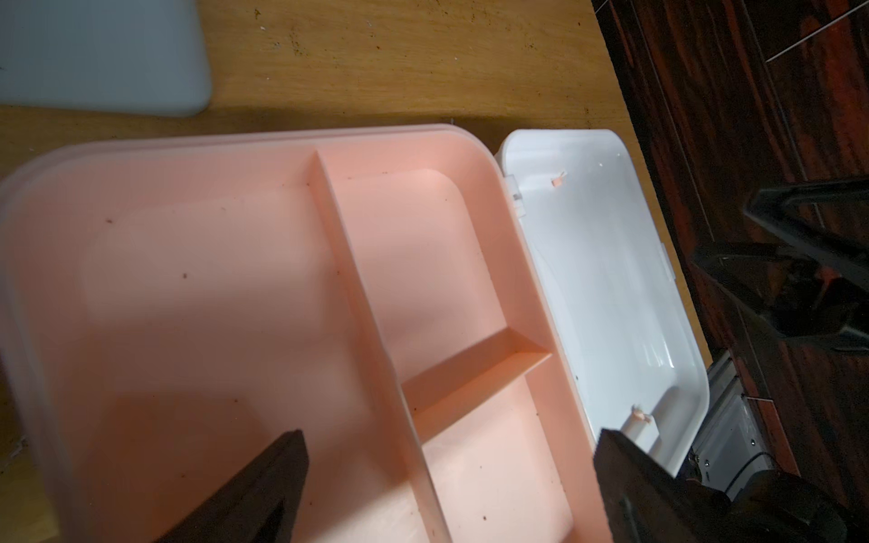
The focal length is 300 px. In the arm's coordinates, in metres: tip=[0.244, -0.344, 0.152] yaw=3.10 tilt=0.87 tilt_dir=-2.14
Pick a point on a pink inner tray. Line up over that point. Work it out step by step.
Pink inner tray: at (249, 287)
Spot straight below the gripper: (341, 399)
Offset right in the image ≈ -0.060 m
Offset up in the image ≈ 0.053 m
Image right, in the arm's axes = (cos(yaw), sin(yaw)) = (cos(3.10), sin(3.10)) = (-0.999, 0.042)
Image up, in the arm's axes = (-sin(yaw), cos(yaw)) = (-0.042, -0.999)
Move = offset right × image right + offset up × image up = -0.060 × (-0.999, 0.042) + 0.053 × (-0.042, -0.999) = (0.058, -0.055) m
Goal = tip + move = (0.244, -0.344) + (0.058, -0.055) = (0.302, -0.399) m
Length of the move = √(0.058² + (-0.055)²) = 0.080 m
Lined up before the move (within 0.02 m)? 0.080 ≥ 0.02, so no
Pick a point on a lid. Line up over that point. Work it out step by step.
Lid: at (602, 263)
Spot straight below the gripper: (341, 399)
Offset right in the image ≈ 0.164 m
Offset up in the image ≈ 0.091 m
Image right, in the arm's axes = (cos(yaw), sin(yaw)) = (cos(3.10), sin(3.10)) = (-0.999, 0.042)
Image up, in the arm's axes = (-sin(yaw), cos(yaw)) = (-0.042, -0.999)
Move = offset right × image right + offset up × image up = 0.164 × (-0.999, 0.042) + 0.091 × (-0.042, -0.999) = (-0.168, -0.084) m
Goal = tip + move = (0.244, -0.344) + (-0.168, -0.084) = (0.076, -0.428) m
Length of the move = √((-0.168)² + (-0.084)²) = 0.188 m
Lined up before the move (within 0.02 m)? 0.188 ≥ 0.02, so no
